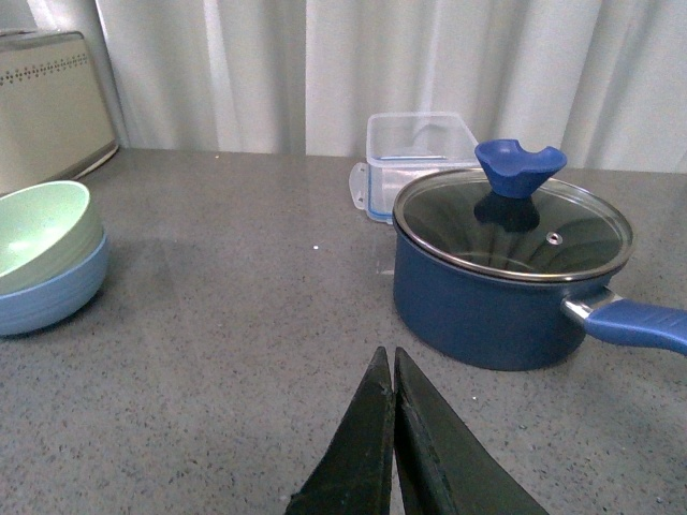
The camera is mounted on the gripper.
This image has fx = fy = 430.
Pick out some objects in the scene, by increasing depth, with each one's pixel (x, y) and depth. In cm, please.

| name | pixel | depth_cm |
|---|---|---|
| blue pot | [471, 287] | 26.9 |
| blue bowl | [57, 298] | 32.1 |
| light green bowl | [47, 229] | 39.1 |
| beige toaster | [56, 120] | 56.9 |
| clear plastic container | [402, 148] | 67.0 |

